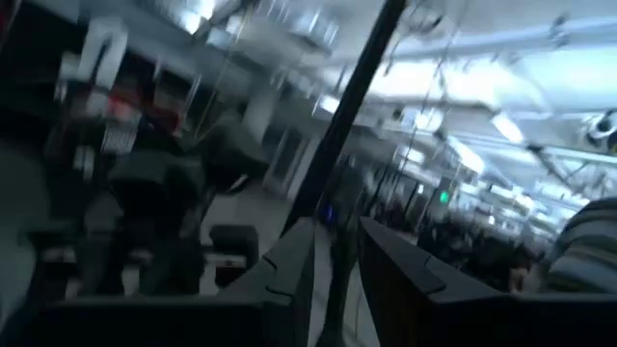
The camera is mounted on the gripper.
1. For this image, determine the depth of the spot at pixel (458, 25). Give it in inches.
104.1
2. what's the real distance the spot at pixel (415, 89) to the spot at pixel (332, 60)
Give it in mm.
1090
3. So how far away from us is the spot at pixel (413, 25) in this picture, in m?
2.871
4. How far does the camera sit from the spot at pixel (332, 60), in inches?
154.9
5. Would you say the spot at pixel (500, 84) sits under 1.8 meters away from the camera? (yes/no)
no
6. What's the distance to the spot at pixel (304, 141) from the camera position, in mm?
5477
